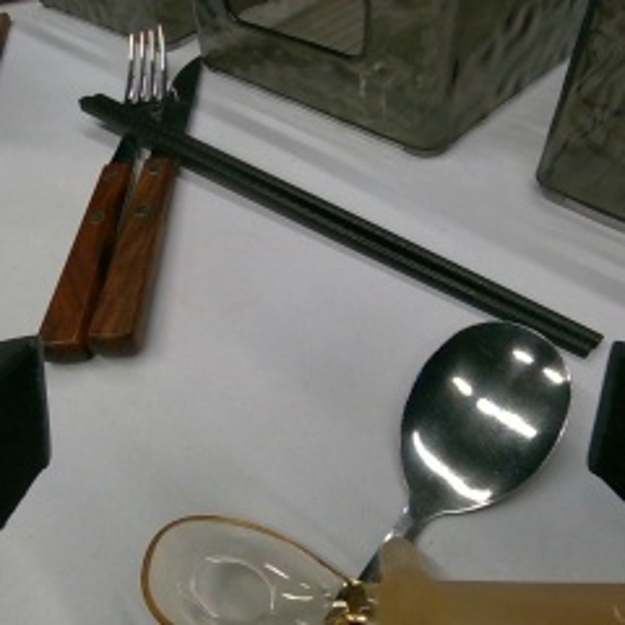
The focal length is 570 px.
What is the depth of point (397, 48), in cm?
20.4
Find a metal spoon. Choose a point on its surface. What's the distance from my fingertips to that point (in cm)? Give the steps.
Where the fingertips would meet: pixel (304, 345), depth ≈ 11.2 cm
Metal spoon: pixel (485, 415), depth ≈ 13.8 cm
Forward = object depth − fingertip depth = 13.8 − 11.2 = 2.6 cm
Right of the fingertips ≈ 4.6 cm
Down from the fingertips ≈ 1.9 cm
Distance = √(forward² + right² + down²) = √(2.6² + 4.6² + 1.9²) = 5.6 cm
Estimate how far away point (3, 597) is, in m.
0.13
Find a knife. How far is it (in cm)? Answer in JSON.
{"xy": [115, 332], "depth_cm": 17.0}
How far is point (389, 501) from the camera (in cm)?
13.8
